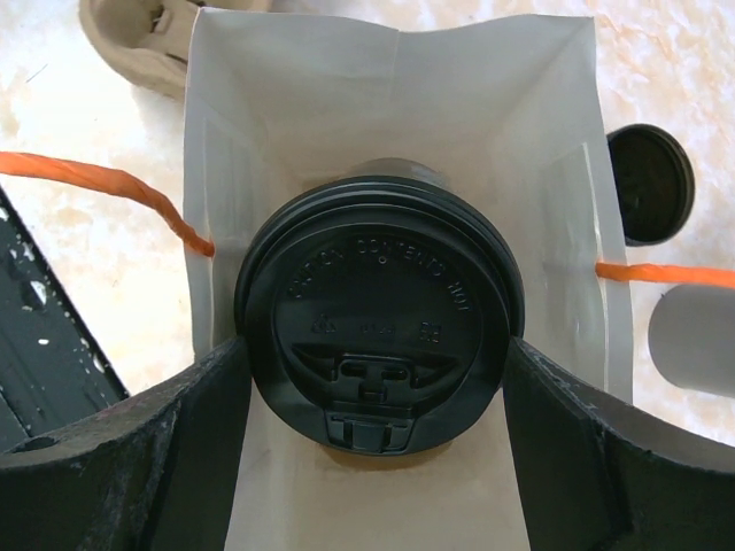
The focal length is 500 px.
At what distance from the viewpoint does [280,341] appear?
14.2 cm

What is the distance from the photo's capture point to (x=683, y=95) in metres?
0.486

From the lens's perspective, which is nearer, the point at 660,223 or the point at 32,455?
the point at 32,455

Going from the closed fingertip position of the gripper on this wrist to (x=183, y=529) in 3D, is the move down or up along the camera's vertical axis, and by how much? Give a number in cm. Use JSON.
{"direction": "down", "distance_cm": 2.6}

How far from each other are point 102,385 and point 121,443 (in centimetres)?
34.0

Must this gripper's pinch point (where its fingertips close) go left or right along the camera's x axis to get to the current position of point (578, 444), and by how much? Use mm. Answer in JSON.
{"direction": "right", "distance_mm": 34}

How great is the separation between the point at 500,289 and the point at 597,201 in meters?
0.042

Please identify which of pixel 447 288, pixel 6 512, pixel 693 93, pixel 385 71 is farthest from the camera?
pixel 693 93

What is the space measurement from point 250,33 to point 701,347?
0.441 m

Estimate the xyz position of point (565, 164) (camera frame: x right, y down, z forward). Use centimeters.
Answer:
(6.3, -3.5, 15.5)

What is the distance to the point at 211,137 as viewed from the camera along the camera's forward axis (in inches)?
5.81

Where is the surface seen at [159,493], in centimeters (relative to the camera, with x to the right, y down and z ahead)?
(-3.5, 3.6, 8.4)

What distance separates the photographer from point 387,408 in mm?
147

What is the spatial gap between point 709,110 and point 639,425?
1.800 ft

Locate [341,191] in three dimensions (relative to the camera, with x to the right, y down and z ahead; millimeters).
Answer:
(-6, -22, 128)

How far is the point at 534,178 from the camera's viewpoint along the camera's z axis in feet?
0.577

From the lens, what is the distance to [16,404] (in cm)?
35.8

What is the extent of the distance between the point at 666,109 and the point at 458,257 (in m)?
0.477

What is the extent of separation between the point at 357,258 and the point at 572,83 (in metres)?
0.086

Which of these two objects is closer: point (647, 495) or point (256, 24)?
point (647, 495)

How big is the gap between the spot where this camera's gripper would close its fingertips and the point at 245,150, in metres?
0.080

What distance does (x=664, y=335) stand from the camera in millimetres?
450

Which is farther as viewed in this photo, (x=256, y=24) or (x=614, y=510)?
(x=256, y=24)

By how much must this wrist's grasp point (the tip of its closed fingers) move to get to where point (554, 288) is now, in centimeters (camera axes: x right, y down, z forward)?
(6.1, -1.7, 2.0)

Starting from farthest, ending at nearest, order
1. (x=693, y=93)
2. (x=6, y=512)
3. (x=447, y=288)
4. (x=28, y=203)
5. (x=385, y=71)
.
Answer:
(x=693, y=93)
(x=28, y=203)
(x=385, y=71)
(x=447, y=288)
(x=6, y=512)

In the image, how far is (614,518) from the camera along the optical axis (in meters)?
0.073

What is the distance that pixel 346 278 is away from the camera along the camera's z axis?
0.133 m
